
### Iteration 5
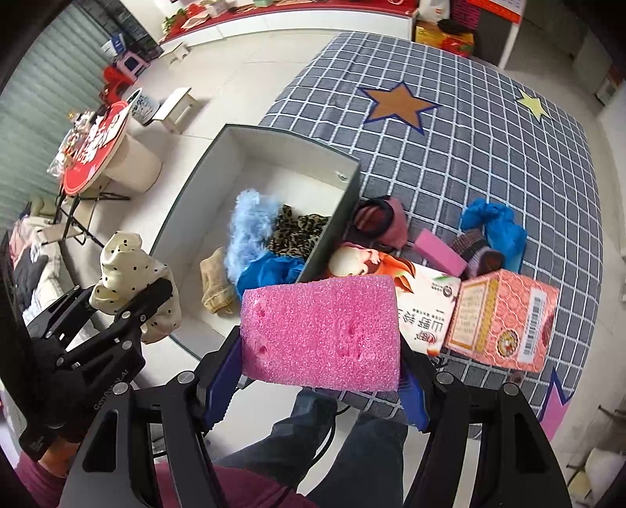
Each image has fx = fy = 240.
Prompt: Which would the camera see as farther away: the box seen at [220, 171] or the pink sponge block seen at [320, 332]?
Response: the box

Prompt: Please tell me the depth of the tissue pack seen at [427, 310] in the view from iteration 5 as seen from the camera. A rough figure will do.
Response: 232 mm


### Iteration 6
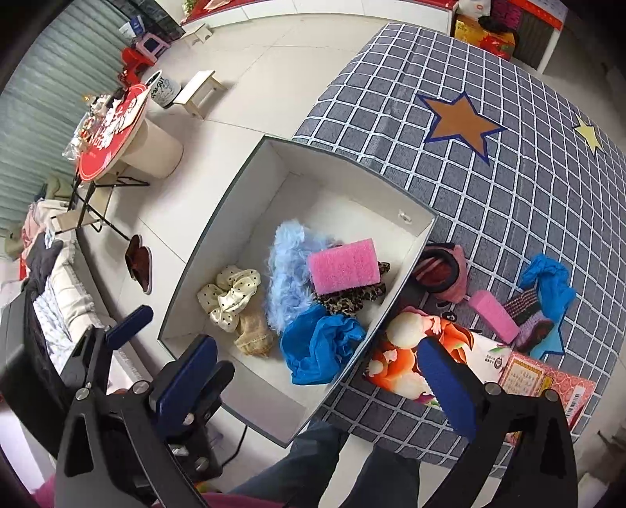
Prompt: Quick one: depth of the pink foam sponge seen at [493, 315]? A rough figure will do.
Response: 208 mm

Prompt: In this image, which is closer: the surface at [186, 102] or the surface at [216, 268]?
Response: the surface at [216, 268]


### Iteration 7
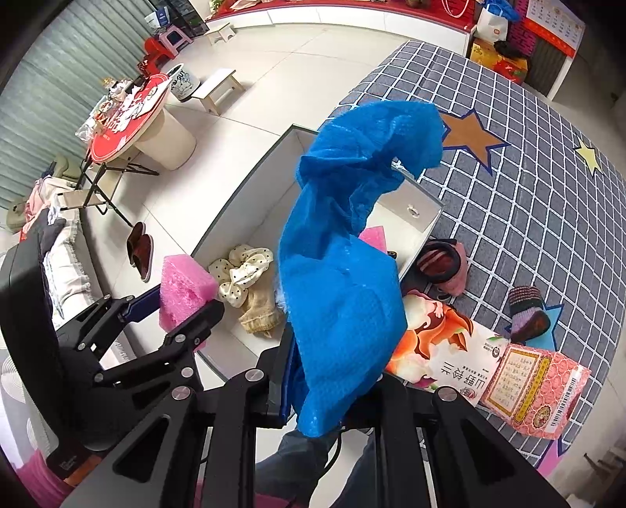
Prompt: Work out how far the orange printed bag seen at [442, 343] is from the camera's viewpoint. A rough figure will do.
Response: 214 mm

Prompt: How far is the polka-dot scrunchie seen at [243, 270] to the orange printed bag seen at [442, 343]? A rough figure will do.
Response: 235 mm

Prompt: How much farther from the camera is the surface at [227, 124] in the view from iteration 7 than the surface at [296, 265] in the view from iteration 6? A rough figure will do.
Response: 885 mm

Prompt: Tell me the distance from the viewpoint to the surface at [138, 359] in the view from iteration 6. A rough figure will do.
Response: 923 mm

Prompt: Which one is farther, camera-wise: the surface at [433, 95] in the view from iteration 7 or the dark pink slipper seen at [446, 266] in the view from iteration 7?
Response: the surface at [433, 95] in the view from iteration 7

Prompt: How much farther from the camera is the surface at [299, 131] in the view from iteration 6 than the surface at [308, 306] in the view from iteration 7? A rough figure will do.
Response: 264 mm

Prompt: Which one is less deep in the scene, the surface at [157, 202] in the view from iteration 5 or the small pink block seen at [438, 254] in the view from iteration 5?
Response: the small pink block seen at [438, 254] in the view from iteration 5

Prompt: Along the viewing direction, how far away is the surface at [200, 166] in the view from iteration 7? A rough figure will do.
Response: 1135 mm

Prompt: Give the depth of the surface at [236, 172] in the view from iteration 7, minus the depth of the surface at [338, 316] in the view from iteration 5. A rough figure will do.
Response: 971 mm

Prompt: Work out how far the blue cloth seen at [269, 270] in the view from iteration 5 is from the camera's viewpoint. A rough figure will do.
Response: 247 mm

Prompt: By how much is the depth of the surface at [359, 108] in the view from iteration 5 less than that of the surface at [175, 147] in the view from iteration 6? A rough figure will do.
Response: 739 mm

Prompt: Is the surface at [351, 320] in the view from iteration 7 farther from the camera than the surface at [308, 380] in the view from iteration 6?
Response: no

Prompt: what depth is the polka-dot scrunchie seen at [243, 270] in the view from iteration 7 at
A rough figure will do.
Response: 273 mm

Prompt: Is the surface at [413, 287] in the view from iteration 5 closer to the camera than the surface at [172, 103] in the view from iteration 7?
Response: yes

